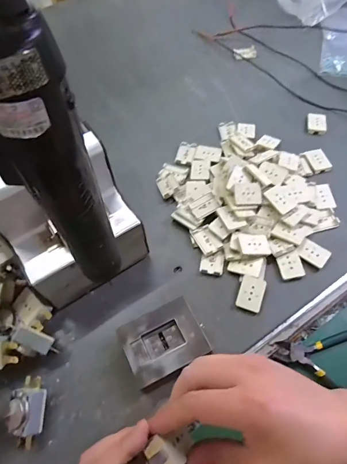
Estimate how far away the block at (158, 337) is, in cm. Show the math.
Opposite edges: (127, 360), (199, 324)
True size ~ 8.5 cm
Size in the image = sqrt((199 - 127)**2 + (360 - 324)**2) = 80 px
Focal length ~ 330 px
Depth = focal length * true size / size in the image = 330 * 8.5 / 80 = 35.1 cm
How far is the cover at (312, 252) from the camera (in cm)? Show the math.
Opposite edges: (299, 245), (326, 262)
True size ~ 4.0 cm
Size in the image = sqrt((326 - 299)**2 + (262 - 245)**2) = 32 px
Depth = focal length * true size / size in the image = 330 * 4.0 / 32 = 41.2 cm
